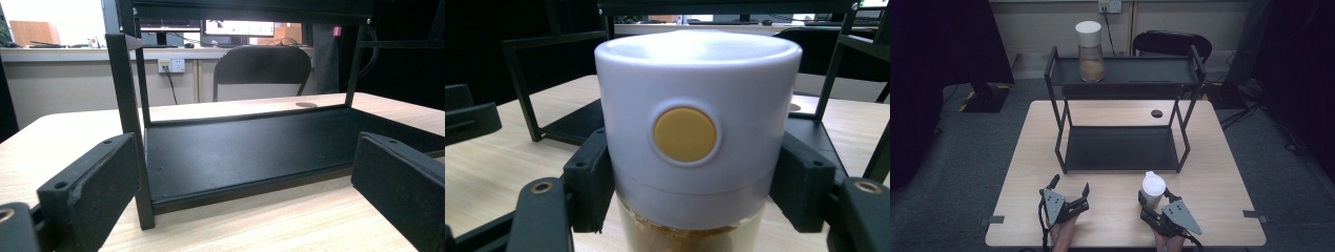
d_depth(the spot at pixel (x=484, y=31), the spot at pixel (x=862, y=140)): 70 cm.
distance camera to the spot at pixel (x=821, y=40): 79 cm.
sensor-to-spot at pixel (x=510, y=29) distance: 111 cm.
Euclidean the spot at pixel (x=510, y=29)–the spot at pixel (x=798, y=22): 176 cm.
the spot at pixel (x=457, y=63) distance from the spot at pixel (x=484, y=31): 19 cm.
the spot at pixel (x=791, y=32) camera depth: 81 cm.
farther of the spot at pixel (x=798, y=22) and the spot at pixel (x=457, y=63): The spot at pixel (x=798, y=22).
